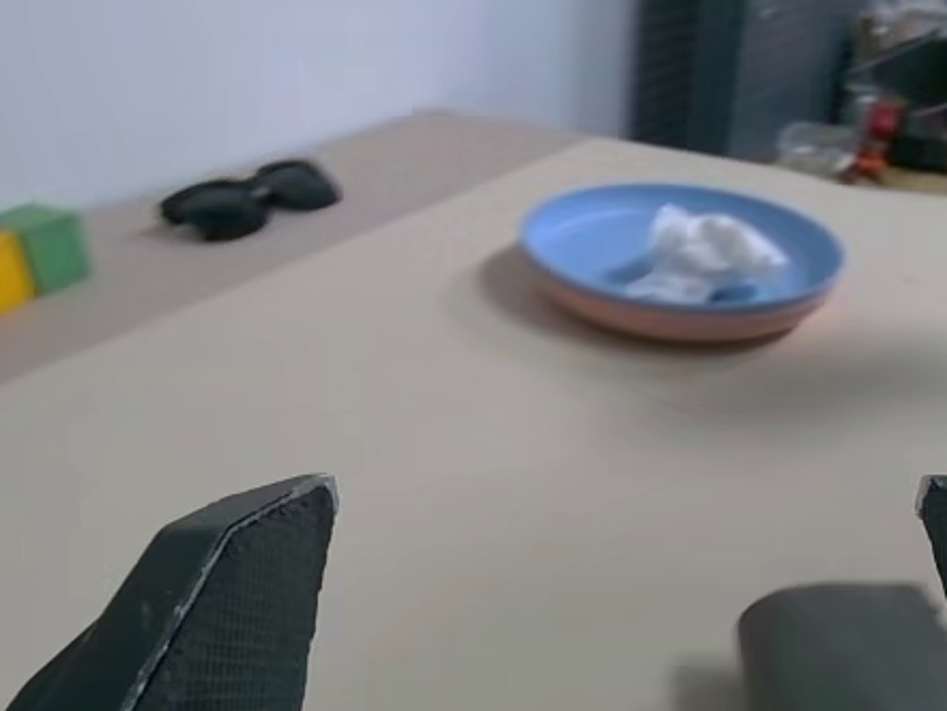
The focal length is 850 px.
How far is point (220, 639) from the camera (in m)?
0.070
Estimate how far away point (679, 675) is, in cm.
26.0
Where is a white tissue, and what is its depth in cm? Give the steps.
Location: (705, 254)
Edge pixels: (652, 250), (770, 272)
Span in pixels = √((770 - 652)² + (272 - 250)²) = 120 px
Real span ≈ 7.2 cm
Distance = focal length × real span / span in pixels = 850 × 7.2 / 120 = 51.0 cm
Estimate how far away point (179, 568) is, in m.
0.070
